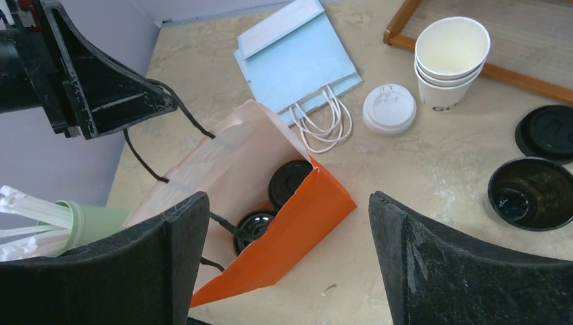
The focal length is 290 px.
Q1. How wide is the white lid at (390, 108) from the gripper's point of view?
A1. 8.9cm.

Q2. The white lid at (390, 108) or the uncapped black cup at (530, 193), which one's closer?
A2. The uncapped black cup.

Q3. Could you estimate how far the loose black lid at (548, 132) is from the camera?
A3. 41.5cm.

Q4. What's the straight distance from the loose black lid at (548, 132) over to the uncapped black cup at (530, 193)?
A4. 10.9cm.

